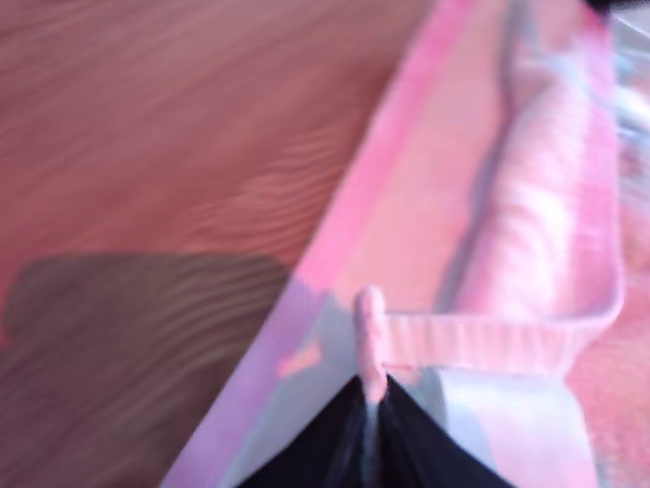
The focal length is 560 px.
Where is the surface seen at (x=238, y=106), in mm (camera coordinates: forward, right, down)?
(208, -31, -49)

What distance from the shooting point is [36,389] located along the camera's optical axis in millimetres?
163

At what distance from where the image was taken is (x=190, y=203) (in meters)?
0.190

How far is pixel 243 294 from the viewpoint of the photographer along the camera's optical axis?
0.585ft

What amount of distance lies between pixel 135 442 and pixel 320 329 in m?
0.061

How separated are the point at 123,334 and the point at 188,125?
76mm

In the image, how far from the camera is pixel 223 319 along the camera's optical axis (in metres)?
0.175

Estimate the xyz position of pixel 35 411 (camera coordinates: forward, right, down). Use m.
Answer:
(0.160, -0.080, 0.047)

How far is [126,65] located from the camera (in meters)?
0.212

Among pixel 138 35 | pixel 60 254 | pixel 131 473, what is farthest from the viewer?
pixel 138 35

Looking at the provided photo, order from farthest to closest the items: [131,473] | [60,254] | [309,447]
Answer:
[60,254], [131,473], [309,447]

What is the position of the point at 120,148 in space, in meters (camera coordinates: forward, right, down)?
(0.198, -0.069, -0.032)

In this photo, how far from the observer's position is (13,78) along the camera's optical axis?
207mm

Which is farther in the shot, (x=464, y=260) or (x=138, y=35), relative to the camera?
(x=138, y=35)

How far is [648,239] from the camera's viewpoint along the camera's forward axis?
19.0 cm

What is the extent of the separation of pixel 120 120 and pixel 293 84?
0.204 ft

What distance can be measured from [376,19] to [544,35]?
66mm

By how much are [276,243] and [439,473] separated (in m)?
0.113

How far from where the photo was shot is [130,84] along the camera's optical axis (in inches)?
8.22

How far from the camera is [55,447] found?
15.7cm

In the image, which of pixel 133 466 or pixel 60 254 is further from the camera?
pixel 60 254

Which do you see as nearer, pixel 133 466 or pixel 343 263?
pixel 133 466

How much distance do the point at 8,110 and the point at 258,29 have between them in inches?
3.65
